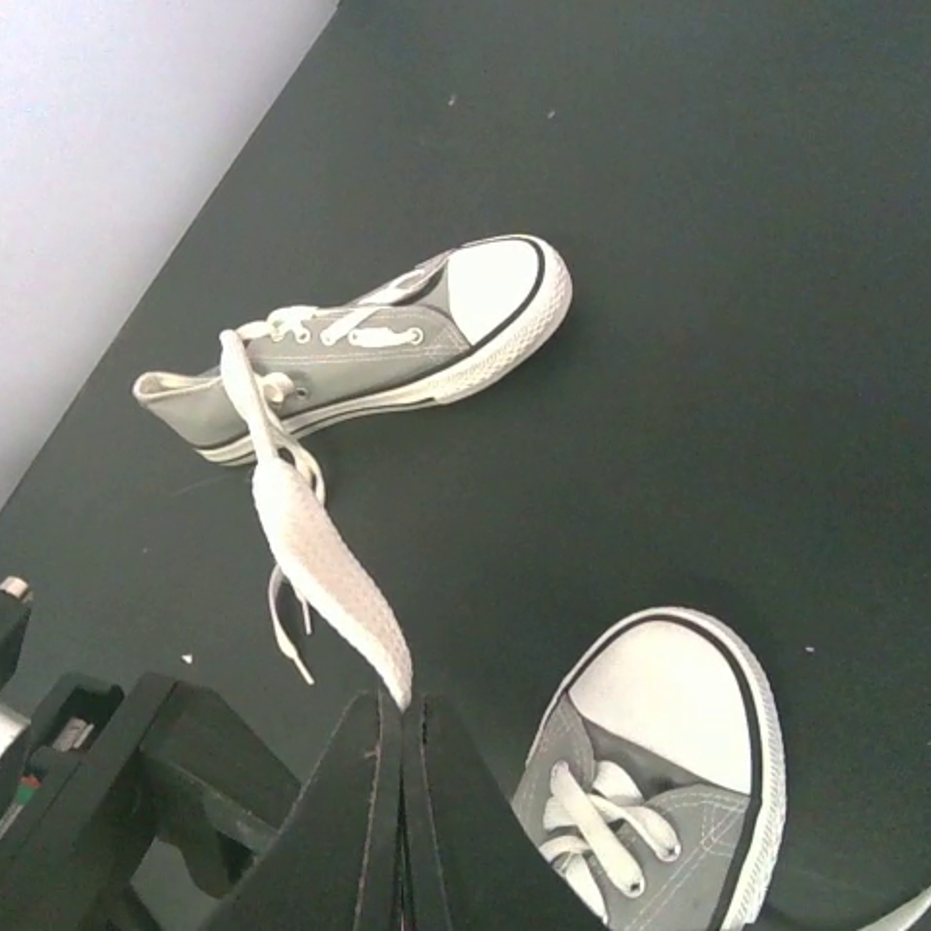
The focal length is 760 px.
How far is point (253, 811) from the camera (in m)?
0.154
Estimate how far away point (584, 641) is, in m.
0.337
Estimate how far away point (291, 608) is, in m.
0.422
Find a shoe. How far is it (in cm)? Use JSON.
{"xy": [648, 796], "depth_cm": 26.0}
